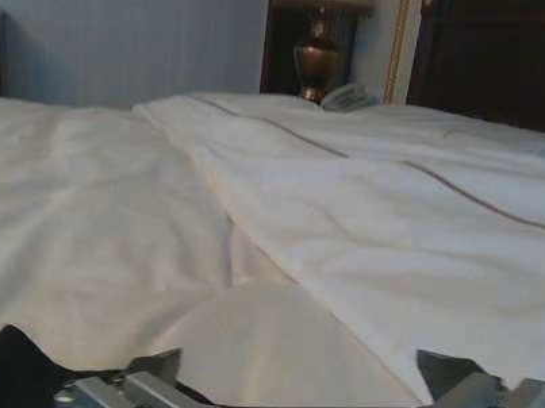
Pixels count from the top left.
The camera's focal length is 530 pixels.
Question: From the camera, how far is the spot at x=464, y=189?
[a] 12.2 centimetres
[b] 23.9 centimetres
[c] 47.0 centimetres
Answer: c

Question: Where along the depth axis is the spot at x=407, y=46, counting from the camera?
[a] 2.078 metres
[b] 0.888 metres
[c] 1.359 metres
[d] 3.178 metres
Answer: a

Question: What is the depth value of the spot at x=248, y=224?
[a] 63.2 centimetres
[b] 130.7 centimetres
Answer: a

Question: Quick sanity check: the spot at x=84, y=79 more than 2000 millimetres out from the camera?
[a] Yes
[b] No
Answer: a

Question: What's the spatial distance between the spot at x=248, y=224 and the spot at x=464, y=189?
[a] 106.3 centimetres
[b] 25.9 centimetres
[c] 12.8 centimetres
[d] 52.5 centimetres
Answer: b

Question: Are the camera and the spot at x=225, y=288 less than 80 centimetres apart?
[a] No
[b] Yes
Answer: b

